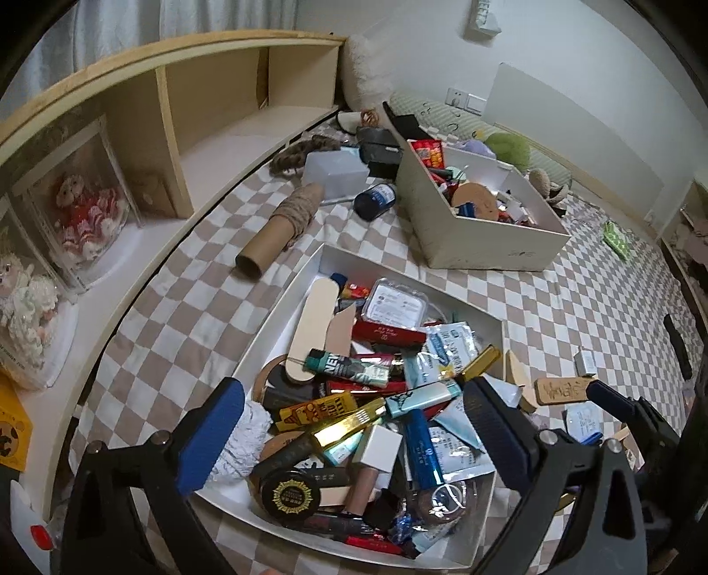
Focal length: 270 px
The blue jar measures 5.1 centimetres across.
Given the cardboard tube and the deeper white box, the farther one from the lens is the deeper white box.
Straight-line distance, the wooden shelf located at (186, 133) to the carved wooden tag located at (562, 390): 94.9 centimetres.
